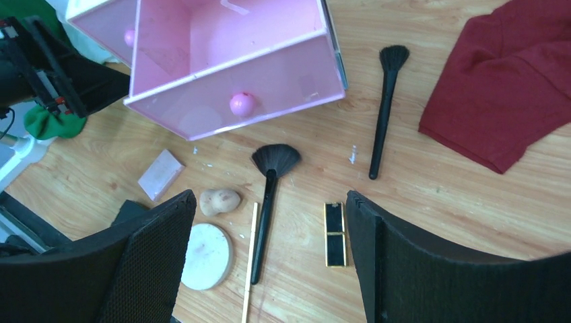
Input: Hey, how wide's the pink knob at (242, 102) in centimeters? Tell me briefly.
Output: About 1.9 cm across.
Input: Camera-to-pink knob at (242, 102) range in centimeters? Tell me briefly.
Output: That's 21.2 cm.
